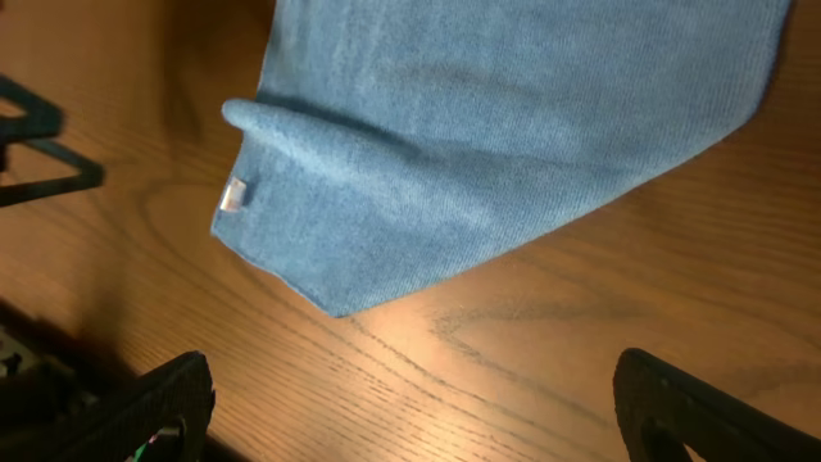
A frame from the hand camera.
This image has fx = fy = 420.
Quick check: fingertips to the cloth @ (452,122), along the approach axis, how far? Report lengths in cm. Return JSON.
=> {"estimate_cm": 18.1}
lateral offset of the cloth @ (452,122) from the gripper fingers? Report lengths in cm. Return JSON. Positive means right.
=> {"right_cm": 2.6}
